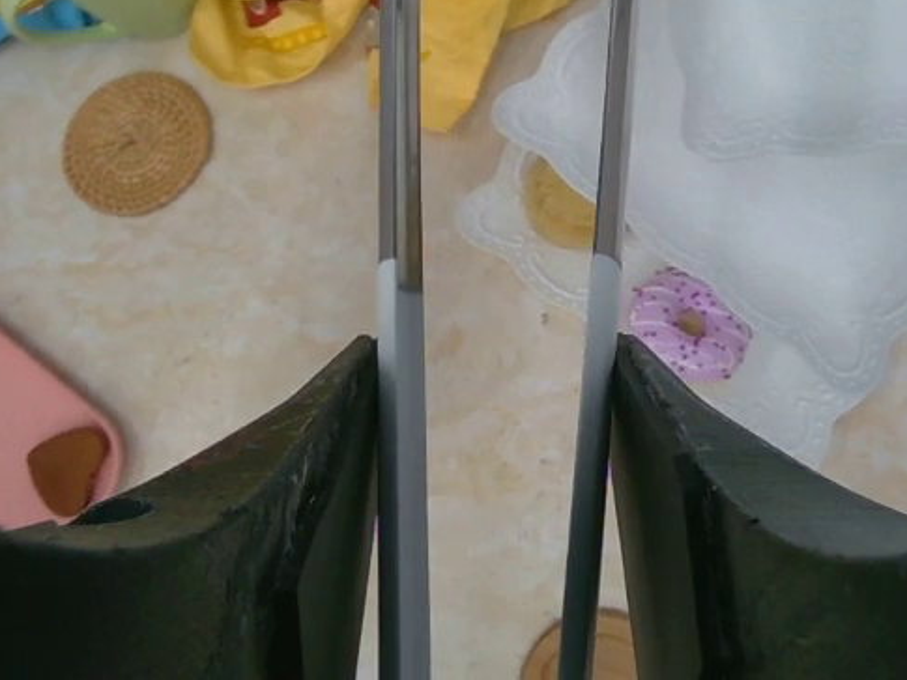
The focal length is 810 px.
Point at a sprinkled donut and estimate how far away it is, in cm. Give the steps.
Location: (689, 329)
Edges: (644, 284), (733, 368)
Span in pixels = √((733 - 644)² + (368 - 284)²) = 122 px
Real span ≈ 6.5 cm
Distance = focal length × real span / span in pixels = 810 × 6.5 / 122 = 43.2 cm
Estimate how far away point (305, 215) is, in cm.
51.0
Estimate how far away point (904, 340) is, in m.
0.465
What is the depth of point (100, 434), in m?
0.479
